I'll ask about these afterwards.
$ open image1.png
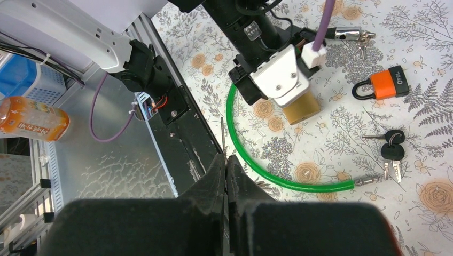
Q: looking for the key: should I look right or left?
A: Right
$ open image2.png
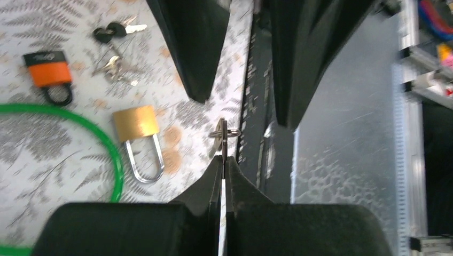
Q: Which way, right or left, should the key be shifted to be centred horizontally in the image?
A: Right
